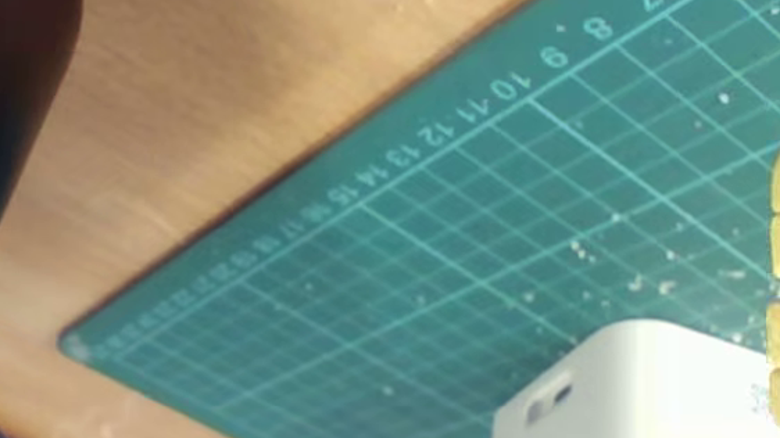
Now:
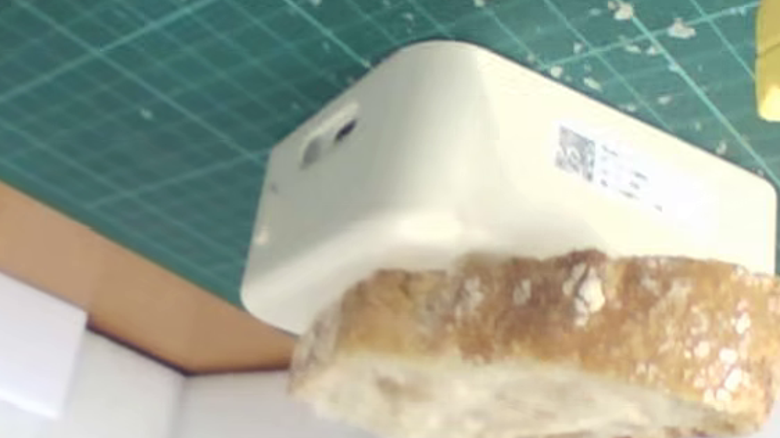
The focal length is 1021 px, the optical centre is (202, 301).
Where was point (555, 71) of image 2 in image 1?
[736, 337]
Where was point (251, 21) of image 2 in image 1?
[476, 315]
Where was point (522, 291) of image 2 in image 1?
out of view
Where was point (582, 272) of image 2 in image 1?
out of view
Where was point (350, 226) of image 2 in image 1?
out of view
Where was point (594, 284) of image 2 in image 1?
out of view
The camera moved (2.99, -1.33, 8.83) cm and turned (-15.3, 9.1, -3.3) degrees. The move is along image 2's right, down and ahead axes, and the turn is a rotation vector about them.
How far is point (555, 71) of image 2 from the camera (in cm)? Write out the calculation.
Match in image 1: (736, 337)
Lens distortion: too large to triangulate
Depth by eye ≈ 28.5 cm
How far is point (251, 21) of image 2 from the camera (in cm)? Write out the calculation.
Match in image 1: (476, 315)
Lens distortion: small
With the camera's turn undone = (476, 315) rotated by (15.3, -9.1, 3.3) degrees = (319, 51)
Shift in x = 319 - 251 = 68 px
Pixels from centre = 319 - 202 = 117 px
Depth = (focal length * move right - pixels from centre * move ahead) / shift = (1021 * 2.99 - 117 * 8.83) / 68 = (3052.79 - 1033.11) / 68 = 2019.68 / 68 = 29.7 cm
